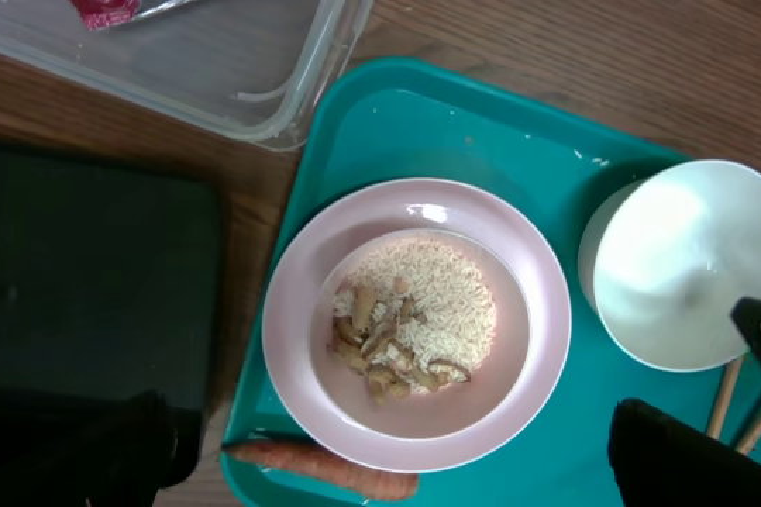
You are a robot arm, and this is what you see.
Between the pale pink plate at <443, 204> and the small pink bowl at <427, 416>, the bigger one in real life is the pale pink plate.
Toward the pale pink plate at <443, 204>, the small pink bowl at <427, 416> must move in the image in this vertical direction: up.
